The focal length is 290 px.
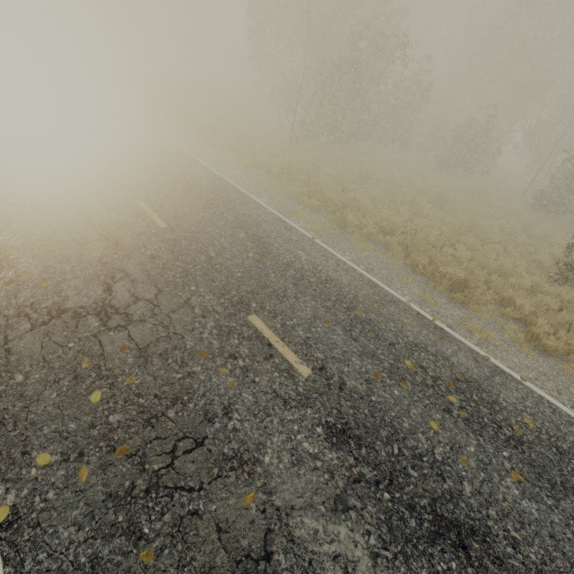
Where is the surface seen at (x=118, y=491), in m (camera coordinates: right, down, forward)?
(-1.72, 2.10, 2.94)

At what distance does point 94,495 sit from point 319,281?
16.8ft

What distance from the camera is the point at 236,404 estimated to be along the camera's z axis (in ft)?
12.7

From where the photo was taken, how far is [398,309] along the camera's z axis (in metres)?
6.47

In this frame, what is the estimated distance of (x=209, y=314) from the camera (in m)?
5.03

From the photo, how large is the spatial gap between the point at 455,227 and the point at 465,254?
2.62 meters

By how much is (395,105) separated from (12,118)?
19.2 metres

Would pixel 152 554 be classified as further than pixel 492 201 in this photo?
No

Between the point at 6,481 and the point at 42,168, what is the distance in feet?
27.6

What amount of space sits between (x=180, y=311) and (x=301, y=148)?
14.9 m

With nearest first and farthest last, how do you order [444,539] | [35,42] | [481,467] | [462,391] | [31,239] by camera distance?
1. [444,539]
2. [481,467]
3. [462,391]
4. [31,239]
5. [35,42]

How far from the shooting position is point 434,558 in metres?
3.01

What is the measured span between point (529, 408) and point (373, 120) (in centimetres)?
1815

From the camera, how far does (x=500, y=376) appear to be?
5504 mm

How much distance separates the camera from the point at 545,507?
367 centimetres

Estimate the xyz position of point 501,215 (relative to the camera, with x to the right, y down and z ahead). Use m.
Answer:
(11.10, -3.68, 14.83)

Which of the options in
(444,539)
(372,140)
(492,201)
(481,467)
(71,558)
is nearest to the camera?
(71,558)

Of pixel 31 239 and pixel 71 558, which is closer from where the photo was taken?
pixel 71 558

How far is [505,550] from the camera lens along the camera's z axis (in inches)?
126

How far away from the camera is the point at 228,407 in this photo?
3.81 m

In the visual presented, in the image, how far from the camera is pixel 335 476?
11.2 ft

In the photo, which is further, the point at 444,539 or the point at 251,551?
the point at 444,539
